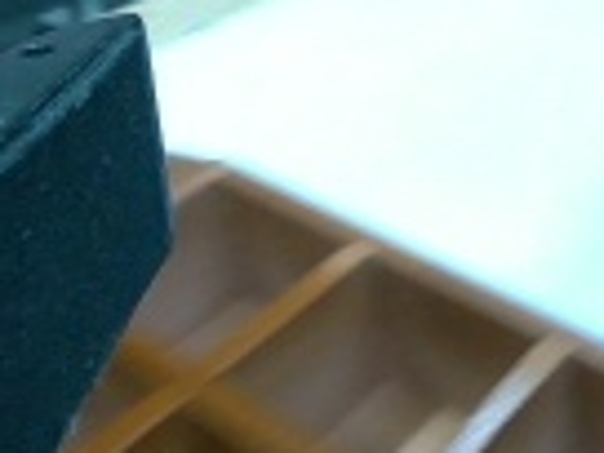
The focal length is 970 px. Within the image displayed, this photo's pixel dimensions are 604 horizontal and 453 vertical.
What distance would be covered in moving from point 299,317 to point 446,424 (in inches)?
2.16

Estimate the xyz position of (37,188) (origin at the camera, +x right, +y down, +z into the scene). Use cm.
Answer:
(-2.0, -0.3, 8.3)

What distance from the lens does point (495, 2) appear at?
1.629ft

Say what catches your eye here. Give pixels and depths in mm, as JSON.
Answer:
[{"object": "desk", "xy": [566, 108], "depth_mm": 401}]

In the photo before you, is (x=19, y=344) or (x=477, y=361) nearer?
(x=19, y=344)

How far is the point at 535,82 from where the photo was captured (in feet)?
1.39

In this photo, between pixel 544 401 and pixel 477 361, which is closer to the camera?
pixel 544 401

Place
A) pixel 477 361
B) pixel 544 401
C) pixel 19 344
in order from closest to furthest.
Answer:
pixel 19 344
pixel 544 401
pixel 477 361

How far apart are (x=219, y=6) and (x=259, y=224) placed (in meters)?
0.30

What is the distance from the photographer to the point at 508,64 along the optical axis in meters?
0.44

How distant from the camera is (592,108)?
398 millimetres

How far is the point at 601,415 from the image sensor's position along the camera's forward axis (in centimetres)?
23.0

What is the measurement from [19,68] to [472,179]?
29.3 centimetres

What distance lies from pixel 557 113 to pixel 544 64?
4.6 cm

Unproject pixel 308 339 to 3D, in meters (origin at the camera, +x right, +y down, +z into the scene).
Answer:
(0.003, 0.029, 0.261)

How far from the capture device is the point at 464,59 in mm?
450

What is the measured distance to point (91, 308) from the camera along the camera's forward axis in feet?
0.31

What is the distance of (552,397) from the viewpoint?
0.23 metres
